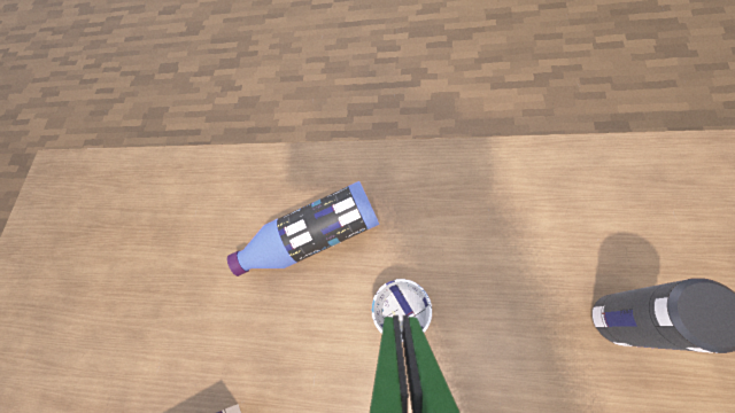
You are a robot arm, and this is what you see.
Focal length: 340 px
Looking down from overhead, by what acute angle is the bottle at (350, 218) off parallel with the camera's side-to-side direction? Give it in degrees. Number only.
23
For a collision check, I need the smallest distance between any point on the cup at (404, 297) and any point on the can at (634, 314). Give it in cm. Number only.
17.3
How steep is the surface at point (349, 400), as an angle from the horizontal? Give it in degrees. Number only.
0
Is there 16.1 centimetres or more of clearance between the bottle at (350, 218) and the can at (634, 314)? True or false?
true
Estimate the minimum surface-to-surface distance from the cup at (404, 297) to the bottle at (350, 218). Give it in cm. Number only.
7.4
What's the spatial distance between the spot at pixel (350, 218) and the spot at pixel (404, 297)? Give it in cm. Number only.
11.6
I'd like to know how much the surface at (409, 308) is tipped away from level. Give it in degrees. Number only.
0
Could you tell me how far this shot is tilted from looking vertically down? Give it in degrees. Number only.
22
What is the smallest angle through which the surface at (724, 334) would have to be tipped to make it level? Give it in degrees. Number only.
0
